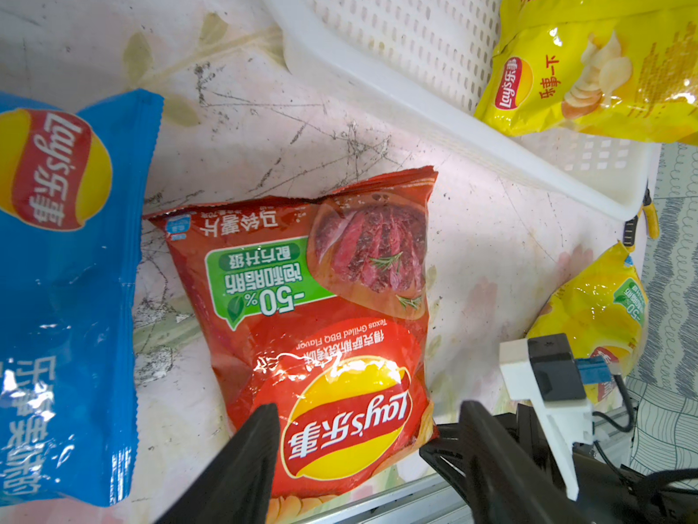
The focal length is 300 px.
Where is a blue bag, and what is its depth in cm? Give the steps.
Position in the image: (32, 291)
Edges: (56, 110), (56, 498)
Size in pixels = 498 - 110 = 388 px
True size ~ 13.8 cm
Distance = focal length * true size / size in pixels = 300 * 13.8 / 388 = 10.7 cm
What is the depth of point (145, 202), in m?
0.172
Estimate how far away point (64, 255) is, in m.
0.112
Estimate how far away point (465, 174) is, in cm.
30.3
